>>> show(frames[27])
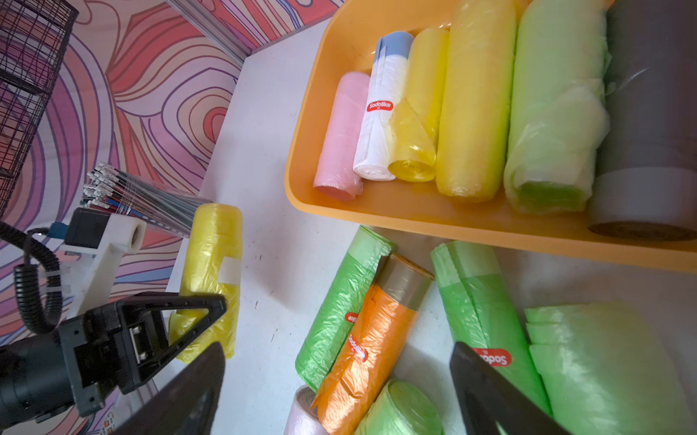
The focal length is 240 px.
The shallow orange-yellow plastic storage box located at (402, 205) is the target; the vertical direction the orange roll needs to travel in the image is up.
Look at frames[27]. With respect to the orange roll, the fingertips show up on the left side of the frame.
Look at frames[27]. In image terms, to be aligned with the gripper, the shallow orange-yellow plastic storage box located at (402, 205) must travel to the left.
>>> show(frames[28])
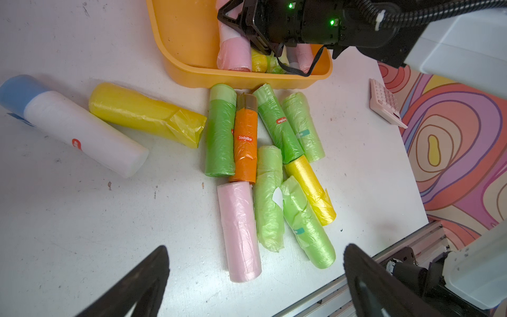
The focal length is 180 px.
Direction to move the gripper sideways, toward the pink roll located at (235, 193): left.
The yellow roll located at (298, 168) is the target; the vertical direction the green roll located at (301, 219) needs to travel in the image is up.
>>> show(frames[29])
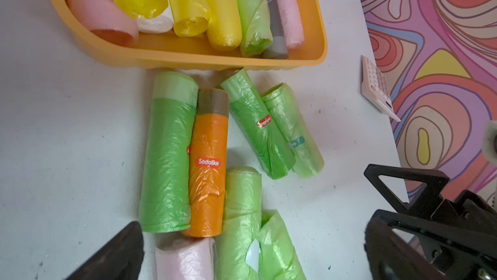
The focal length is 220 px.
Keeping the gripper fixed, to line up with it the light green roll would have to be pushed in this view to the left.
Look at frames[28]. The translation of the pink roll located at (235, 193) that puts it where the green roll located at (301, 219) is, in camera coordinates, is 11 centimeters to the right, 5 centimeters down and 4 centimeters forward.
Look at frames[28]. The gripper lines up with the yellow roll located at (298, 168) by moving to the right.
